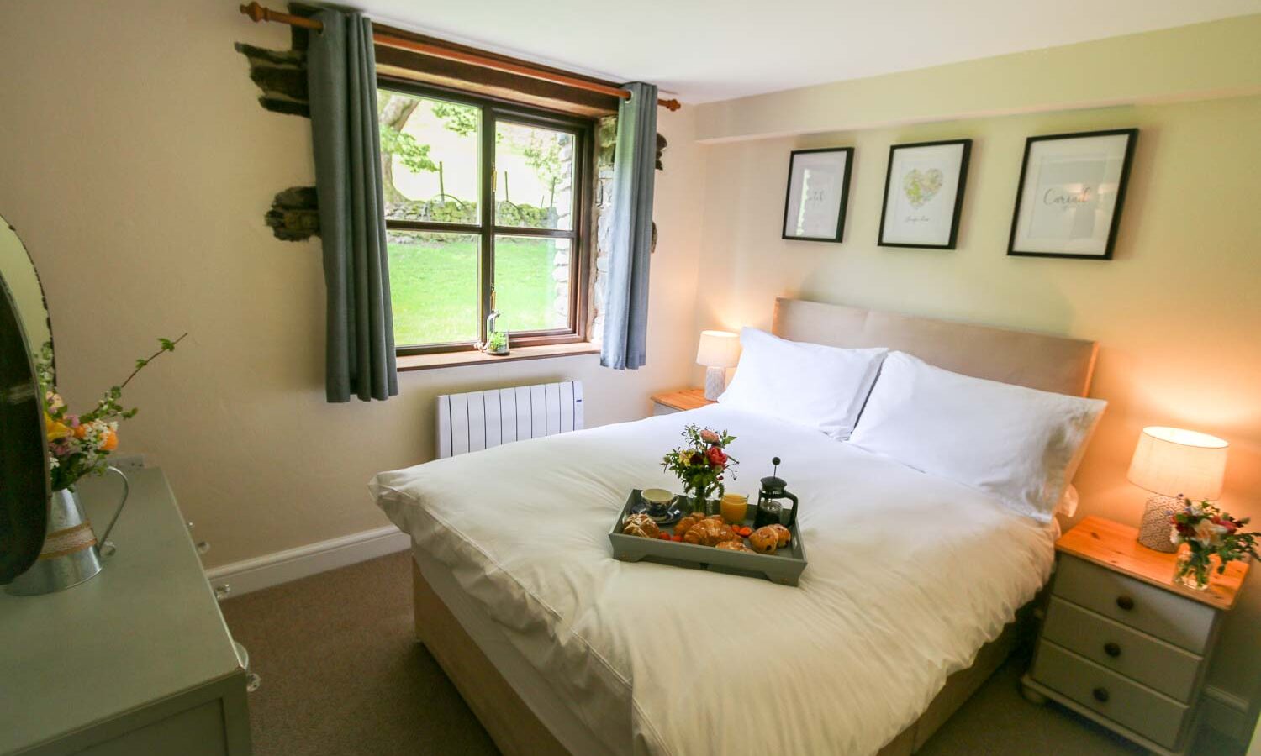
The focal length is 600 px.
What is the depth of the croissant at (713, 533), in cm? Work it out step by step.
Endpoints: (685, 531), (737, 536)
Actual span ≈ 13.5 cm
Span in pixels = √((737 − 685)² + (536 − 531)²) = 52 px
Depth = focal length × actual span / span in pixels = 600 × 13.5 / 52 = 155.8 cm
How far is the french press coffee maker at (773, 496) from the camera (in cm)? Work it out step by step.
Endpoints: (775, 456), (767, 525)
Actual span ≈ 19.7 cm
Span in pixels = √((775 − 767)² + (525 − 456)²) = 69 px
Depth = focal length × actual span / span in pixels = 600 × 19.7 / 69 = 171.3 cm
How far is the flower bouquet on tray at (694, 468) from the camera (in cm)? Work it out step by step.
Endpoints: (730, 434), (685, 495)
Actual span ≈ 22.1 cm
Span in pixels = √((730 − 685)² + (495 − 434)²) = 76 px
Depth = focal length × actual span / span in pixels = 600 × 22.1 / 76 = 174.5 cm
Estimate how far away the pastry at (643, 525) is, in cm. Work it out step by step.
Endpoints: (622, 525), (660, 530)
Actual span ≈ 10.0 cm
Span in pixels = √((660 − 622)² + (530 − 525)²) = 38 px
Depth = focal length × actual span / span in pixels = 600 × 10.0 / 38 = 157.9 cm
